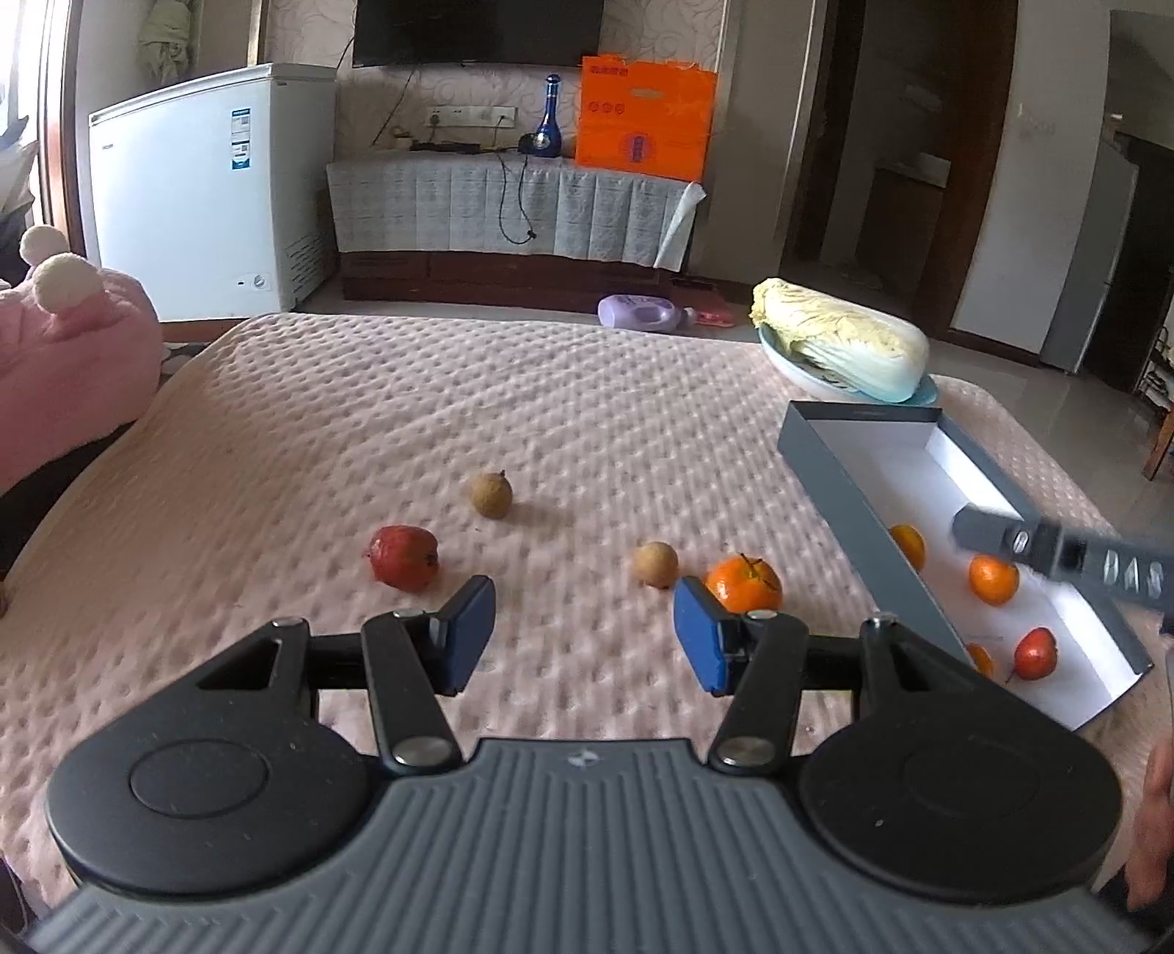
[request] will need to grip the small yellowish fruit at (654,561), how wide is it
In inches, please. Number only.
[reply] 0.9
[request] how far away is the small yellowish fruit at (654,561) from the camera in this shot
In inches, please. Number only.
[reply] 11.1
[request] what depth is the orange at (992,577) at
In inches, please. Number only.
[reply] 10.7
